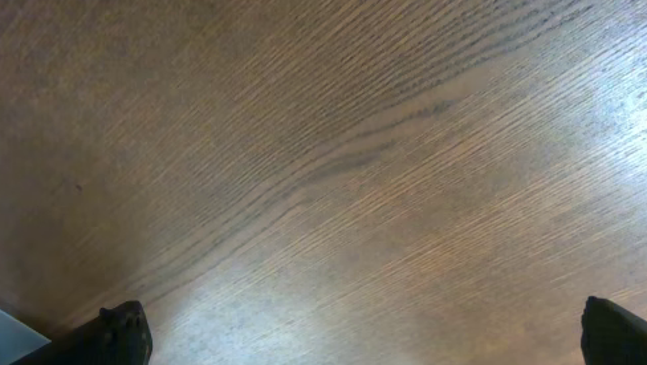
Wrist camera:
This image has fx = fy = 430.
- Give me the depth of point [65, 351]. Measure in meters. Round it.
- 0.08 m
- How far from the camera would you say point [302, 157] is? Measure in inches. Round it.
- 10 in
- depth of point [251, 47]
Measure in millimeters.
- 214 mm
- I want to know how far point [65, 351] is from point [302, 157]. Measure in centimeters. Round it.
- 17 cm
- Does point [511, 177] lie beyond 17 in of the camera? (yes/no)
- no
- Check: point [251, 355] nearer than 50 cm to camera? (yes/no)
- yes
